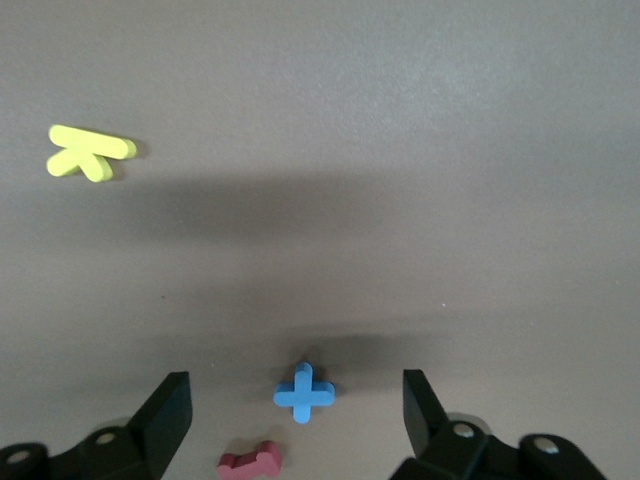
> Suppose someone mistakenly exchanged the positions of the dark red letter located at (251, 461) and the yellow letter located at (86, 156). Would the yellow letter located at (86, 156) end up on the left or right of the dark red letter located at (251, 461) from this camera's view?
right
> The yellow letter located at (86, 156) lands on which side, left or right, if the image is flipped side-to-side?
right
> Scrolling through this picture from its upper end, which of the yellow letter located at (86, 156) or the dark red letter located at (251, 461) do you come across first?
the yellow letter
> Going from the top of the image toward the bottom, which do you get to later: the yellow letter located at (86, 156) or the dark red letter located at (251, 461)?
the dark red letter
